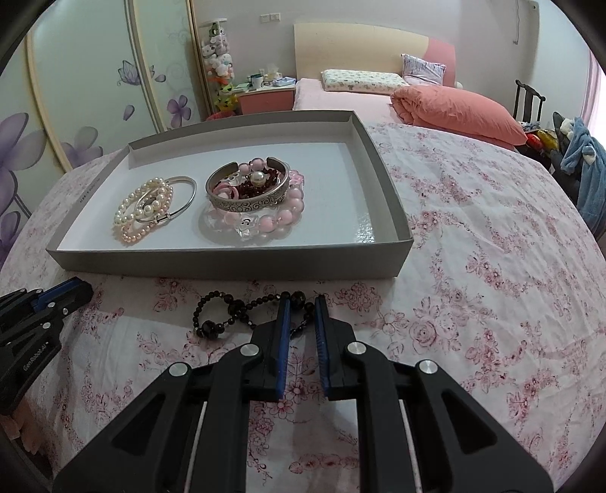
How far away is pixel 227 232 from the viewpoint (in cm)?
16.7

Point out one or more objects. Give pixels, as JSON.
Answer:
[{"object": "black bead bracelet", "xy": [227, 315]}, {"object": "silver cuff", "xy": [246, 197]}]

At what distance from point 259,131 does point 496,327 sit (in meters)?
0.30

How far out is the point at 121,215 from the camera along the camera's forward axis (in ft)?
0.61

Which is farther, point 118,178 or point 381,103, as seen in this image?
point 381,103

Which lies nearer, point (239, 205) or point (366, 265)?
point (366, 265)

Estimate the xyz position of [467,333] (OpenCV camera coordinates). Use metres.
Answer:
(0.099, 0.052, 0.108)

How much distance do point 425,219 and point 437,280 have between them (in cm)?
5.7

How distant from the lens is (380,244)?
0.362ft

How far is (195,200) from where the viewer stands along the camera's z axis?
0.640 ft

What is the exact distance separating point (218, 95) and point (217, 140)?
1.90 metres

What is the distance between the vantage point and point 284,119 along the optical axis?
0.25 m

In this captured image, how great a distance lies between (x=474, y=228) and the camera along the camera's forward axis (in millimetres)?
160

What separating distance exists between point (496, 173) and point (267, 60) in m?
2.11

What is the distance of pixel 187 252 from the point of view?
115 millimetres

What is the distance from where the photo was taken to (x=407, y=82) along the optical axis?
55.33 inches

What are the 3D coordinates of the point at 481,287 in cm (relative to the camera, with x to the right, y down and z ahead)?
(12.5, 2.9, 12.6)

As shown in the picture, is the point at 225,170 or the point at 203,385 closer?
the point at 203,385
